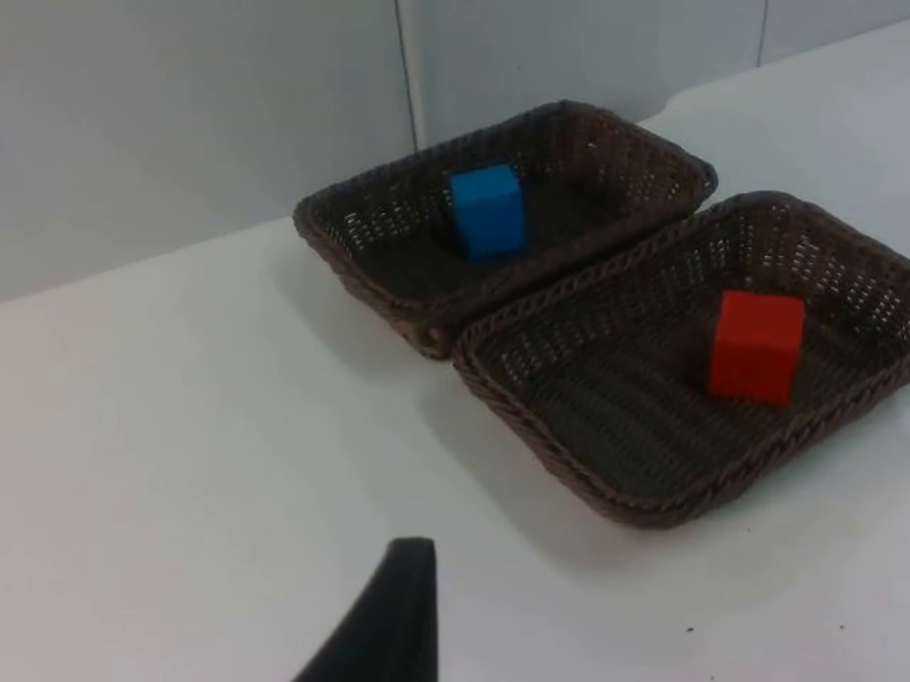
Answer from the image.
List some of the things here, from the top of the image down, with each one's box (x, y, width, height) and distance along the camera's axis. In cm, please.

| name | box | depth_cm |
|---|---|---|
| brown wicker basket | [294, 102, 423, 256] | 74.8 |
| blue cube | [449, 165, 77, 95] | 65.9 |
| brown wicker basket | [455, 193, 455, 334] | 59.2 |
| red cube | [710, 291, 95, 114] | 53.0 |

